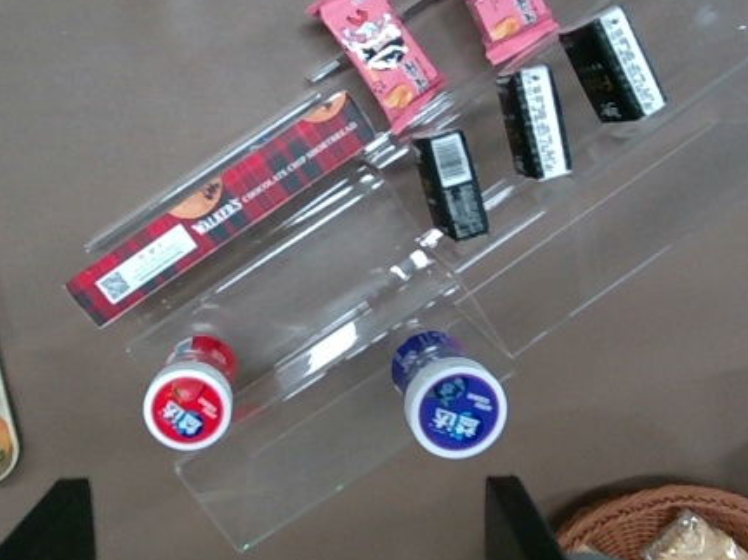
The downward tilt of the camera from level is 77°.
